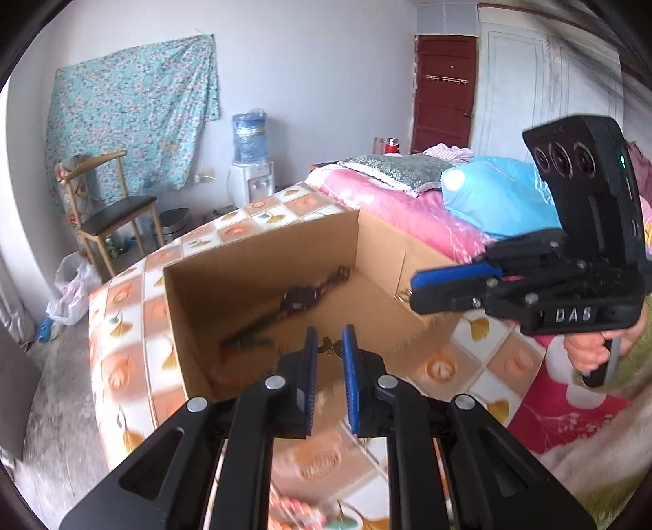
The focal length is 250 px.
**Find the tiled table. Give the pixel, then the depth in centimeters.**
x=122, y=347, 27.0 cm

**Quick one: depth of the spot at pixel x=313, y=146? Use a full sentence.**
In camera coordinates, the spot at pixel x=313, y=146 has a depth of 197.9 cm.

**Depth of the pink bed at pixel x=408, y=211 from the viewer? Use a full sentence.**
The estimated depth of the pink bed at pixel x=408, y=211 from the camera is 56.3 cm.

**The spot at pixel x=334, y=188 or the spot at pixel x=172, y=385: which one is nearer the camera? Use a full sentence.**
Comparing the spot at pixel x=334, y=188 and the spot at pixel x=172, y=385, the smaller distance from the camera belongs to the spot at pixel x=172, y=385.

